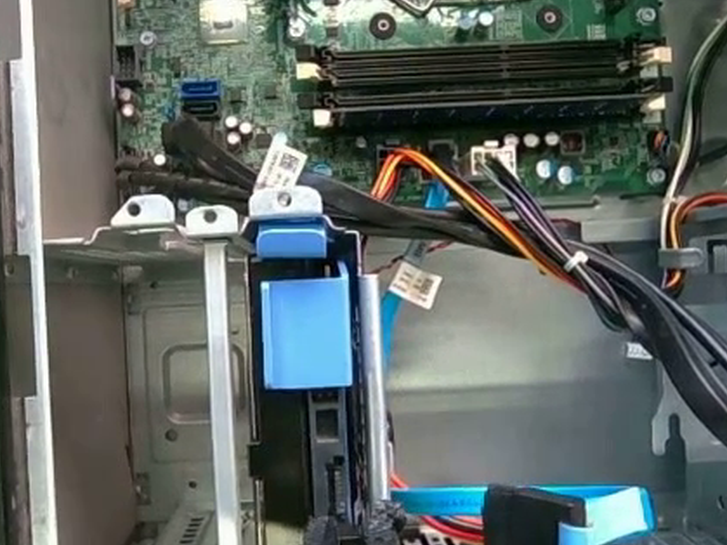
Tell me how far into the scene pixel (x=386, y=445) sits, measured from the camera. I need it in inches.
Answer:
7.0 inches
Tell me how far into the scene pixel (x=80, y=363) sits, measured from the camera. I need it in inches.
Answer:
9.5 inches
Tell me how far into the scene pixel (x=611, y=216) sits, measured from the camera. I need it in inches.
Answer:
12.7 inches
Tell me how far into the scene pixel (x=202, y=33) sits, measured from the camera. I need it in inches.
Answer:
11.9 inches
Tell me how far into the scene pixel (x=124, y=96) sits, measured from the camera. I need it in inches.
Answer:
11.5 inches
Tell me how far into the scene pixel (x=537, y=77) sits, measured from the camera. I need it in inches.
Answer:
12.1 inches
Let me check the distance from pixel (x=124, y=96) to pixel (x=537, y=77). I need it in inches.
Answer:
7.1 inches
